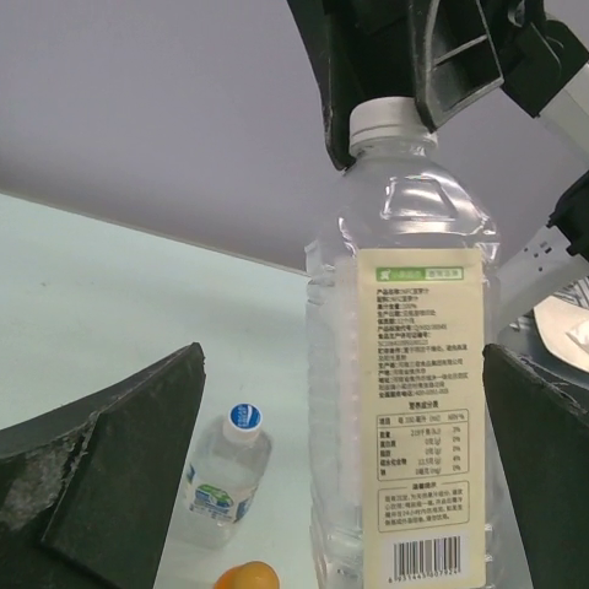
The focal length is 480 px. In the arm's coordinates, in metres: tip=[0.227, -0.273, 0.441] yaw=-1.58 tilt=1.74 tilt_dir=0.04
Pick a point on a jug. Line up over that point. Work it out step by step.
Jug: pixel (398, 368)
Where the gripper would land: below the picture
Offset right in the picture ≈ 0.030 m
Offset up in the picture ≈ 0.021 m
Picture right, in the arm's axes = (cos(yaw), sin(yaw)) = (cos(-1.58), sin(-1.58)) = (-0.009, -1.000)
Picture up, in the arm's axes = (-sin(yaw), cos(yaw)) = (1.000, -0.009)
Move = offset right · picture right + offset up · picture up = 0.030 · (-0.009, -1.000) + 0.021 · (1.000, -0.009) = (0.021, -0.030) m
Target = tip + move = (0.227, -0.273) + (0.021, -0.030) = (0.248, -0.303) m
Distance to move = √(0.021² + (-0.030)²) = 0.037 m
Lined up to begin with (within 0.02 m)? 0.037 ≥ 0.02, so no
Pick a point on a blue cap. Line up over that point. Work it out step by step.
Blue cap: pixel (241, 417)
Where the gripper would land: below the picture
Offset right in the picture ≈ -0.019 m
Offset up in the picture ≈ 0.133 m
Picture right, in the arm's axes = (cos(yaw), sin(yaw)) = (cos(-1.58), sin(-1.58)) = (-0.009, -1.000)
Picture up, in the arm's axes = (-sin(yaw), cos(yaw)) = (1.000, -0.009)
Move = offset right · picture right + offset up · picture up = -0.019 · (-0.009, -1.000) + 0.133 · (1.000, -0.009) = (0.133, 0.018) m
Target = tip + move = (0.227, -0.273) + (0.133, 0.018) = (0.360, -0.255) m
Distance to move = √(0.133² + 0.018²) = 0.134 m
Lined up to begin with (within 0.02 m)? 0.134 ≥ 0.02, so no
